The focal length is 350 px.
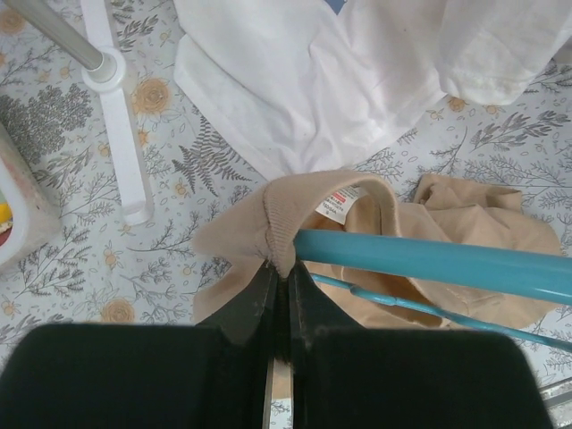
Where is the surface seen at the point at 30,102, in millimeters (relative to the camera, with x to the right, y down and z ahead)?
(-324, -147, 433)

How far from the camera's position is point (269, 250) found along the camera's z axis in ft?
0.443

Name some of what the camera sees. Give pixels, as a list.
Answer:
- small white label [339, 204]

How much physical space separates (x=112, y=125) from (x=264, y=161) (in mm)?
183

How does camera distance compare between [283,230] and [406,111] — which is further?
[406,111]

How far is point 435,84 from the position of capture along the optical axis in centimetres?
36.3

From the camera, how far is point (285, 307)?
11.5 cm

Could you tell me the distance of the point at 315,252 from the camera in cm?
13.9

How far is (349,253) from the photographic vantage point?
5.27 inches

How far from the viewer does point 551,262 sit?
112 millimetres

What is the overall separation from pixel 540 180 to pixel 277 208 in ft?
1.220

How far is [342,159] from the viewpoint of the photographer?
356mm

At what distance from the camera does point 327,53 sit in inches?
14.89

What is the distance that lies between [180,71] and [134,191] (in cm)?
15.4

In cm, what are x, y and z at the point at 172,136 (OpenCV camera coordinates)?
(-13.9, -9.9, 41.5)

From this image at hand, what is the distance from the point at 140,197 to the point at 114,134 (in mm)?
81

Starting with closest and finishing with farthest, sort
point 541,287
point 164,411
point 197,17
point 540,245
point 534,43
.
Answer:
point 164,411, point 541,287, point 534,43, point 540,245, point 197,17

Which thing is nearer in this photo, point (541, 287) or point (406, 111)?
point (541, 287)
